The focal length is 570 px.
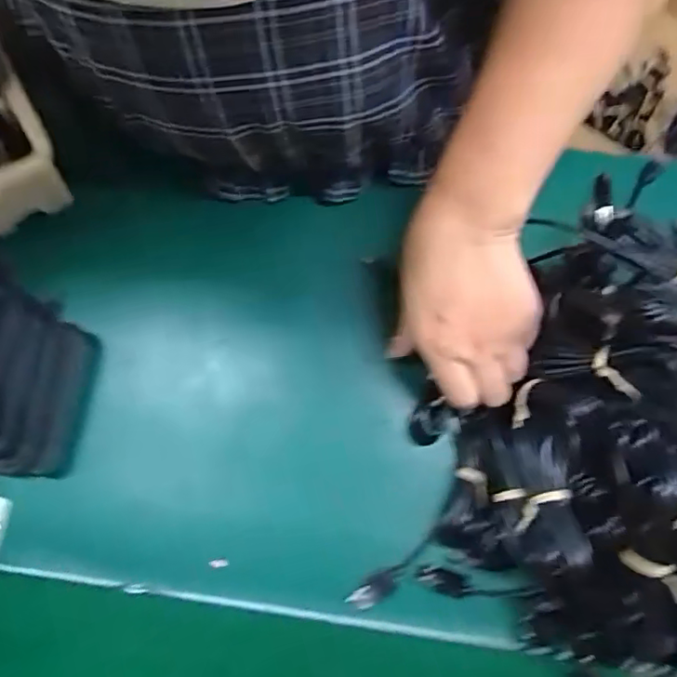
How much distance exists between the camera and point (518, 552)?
1.059 ft

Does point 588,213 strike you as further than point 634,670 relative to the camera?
Yes

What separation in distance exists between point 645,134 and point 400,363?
0.84m

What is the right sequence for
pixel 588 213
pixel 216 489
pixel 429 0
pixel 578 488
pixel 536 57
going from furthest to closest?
pixel 216 489, pixel 588 213, pixel 578 488, pixel 429 0, pixel 536 57

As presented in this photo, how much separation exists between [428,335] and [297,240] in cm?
18.2

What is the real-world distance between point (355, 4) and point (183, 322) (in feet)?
0.90

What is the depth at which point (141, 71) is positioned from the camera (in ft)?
0.98

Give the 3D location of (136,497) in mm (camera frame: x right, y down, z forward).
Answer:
(-146, 115, 415)

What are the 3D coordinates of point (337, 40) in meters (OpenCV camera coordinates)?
(-0.001, -0.145, 0.279)

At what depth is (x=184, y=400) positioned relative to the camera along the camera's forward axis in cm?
44.9

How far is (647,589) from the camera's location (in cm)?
29.1

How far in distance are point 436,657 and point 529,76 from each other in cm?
41.7

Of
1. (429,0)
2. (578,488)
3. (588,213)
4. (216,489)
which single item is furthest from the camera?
(216,489)

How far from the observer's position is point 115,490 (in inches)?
16.21

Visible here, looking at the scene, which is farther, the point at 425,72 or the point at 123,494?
the point at 123,494

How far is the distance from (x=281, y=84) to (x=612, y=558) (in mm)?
300

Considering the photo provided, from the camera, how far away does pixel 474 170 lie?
282 millimetres

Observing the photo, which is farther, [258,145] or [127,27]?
[258,145]

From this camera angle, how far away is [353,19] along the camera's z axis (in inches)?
10.68

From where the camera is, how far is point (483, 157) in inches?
10.98

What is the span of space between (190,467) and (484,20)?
0.35m

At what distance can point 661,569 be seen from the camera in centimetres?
28.0

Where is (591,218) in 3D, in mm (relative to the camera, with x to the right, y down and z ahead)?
(164, -78, 371)
